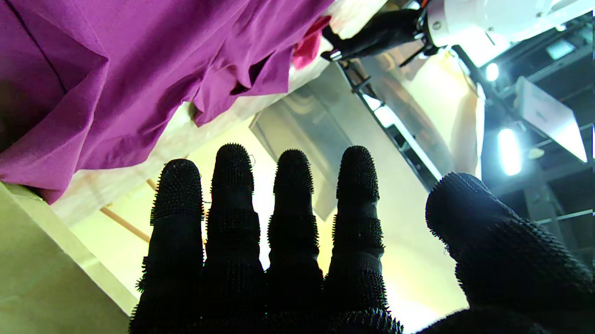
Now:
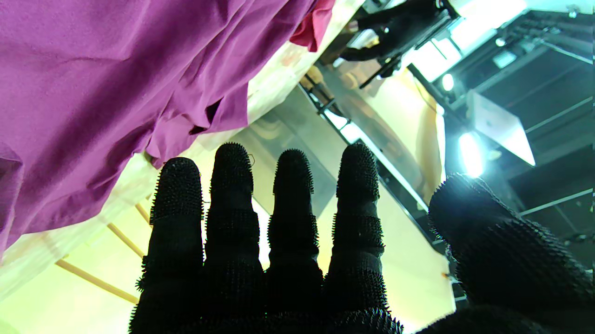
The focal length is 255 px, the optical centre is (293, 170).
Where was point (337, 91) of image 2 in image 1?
[372, 72]
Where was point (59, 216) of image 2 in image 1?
[112, 156]
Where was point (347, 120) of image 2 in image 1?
[380, 103]
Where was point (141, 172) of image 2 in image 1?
[182, 128]
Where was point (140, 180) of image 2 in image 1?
[180, 137]
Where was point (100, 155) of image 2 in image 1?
[152, 99]
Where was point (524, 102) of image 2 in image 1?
[580, 96]
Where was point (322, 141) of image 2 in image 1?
[354, 121]
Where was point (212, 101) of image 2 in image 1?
[257, 59]
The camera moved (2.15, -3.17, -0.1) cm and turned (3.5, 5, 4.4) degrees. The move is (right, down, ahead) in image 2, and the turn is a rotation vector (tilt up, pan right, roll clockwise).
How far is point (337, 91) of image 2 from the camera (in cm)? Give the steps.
In image 1: (372, 72)
Lens distortion: small
Without the rotation = (372, 72) rotated by (-3.5, -5, -4.4) degrees = (340, 87)
Shift in y = 87 − 91 = -4 px, too small to triangulate
Estimated depth ≈ 159.8 cm
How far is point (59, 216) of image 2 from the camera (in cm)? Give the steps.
In image 1: (112, 156)
Lens distortion: small
Without the rotation = (112, 156) rotated by (-3.5, -5, -4.4) degrees = (76, 187)
Shift in y = 187 − 216 = -29 px
Pixels from centre = 187 − 170 = 17 px
Depth = (focal length × move down − pixels from centre × move ahead) / shift = (255 × (-3.17) − 17 × (-0.1)) / (-29) = (-808.35 − (-1.7)) / (-29) = -806.65 / (-29) = 27.8 cm
